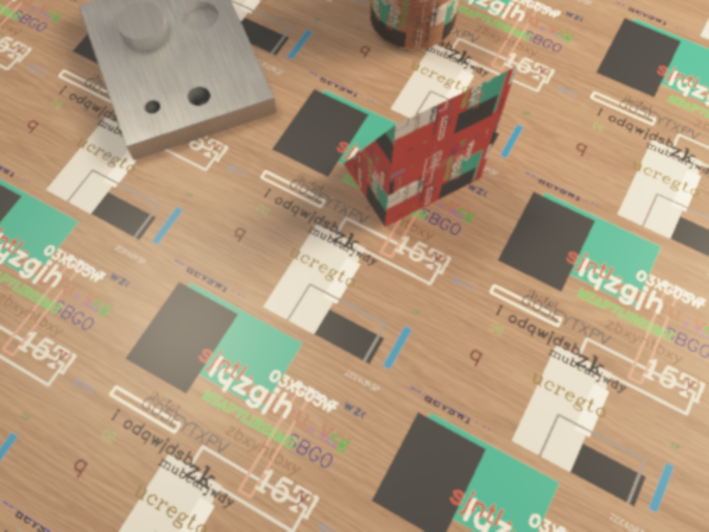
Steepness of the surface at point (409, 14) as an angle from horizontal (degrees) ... 90
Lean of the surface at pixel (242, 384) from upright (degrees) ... 90
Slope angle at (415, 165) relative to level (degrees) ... 90
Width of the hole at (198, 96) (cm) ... 2
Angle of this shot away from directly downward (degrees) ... 23
